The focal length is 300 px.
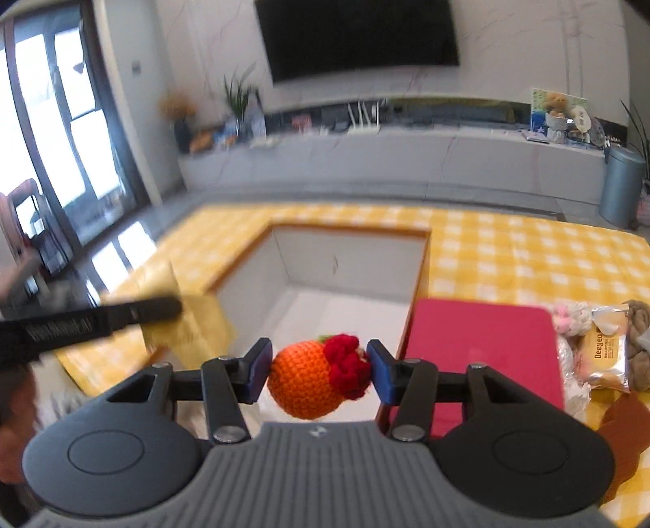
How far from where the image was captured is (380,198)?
161.1 cm

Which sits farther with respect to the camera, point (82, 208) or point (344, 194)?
point (82, 208)

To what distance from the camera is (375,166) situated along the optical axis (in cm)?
172.3

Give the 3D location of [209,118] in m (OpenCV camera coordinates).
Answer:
(-0.966, -1.344, 2.260)

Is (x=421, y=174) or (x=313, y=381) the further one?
(x=421, y=174)

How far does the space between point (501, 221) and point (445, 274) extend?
0.214m

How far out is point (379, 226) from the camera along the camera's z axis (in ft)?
1.133

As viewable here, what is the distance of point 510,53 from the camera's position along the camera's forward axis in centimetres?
112.4

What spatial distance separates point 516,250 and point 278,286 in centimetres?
39.7

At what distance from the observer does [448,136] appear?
1426 mm

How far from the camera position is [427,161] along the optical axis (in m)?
1.568

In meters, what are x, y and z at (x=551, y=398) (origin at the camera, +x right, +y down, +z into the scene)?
(0.150, 0.081, 0.143)

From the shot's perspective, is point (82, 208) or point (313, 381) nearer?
point (313, 381)

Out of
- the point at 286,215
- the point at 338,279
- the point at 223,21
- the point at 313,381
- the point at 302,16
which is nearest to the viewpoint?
the point at 313,381

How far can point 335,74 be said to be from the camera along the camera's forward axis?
1667 millimetres

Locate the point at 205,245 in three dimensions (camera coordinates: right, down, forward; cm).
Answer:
(-26.1, -6.5, 65.1)

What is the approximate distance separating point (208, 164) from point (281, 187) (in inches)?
29.10

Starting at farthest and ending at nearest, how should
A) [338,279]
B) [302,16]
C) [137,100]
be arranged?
[137,100]
[302,16]
[338,279]

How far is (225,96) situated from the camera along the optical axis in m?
2.056

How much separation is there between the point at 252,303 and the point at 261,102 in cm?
212.1

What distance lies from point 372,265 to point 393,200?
1.282 m

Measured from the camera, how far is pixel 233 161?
2.124 meters

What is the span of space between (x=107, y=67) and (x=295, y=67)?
173.3cm
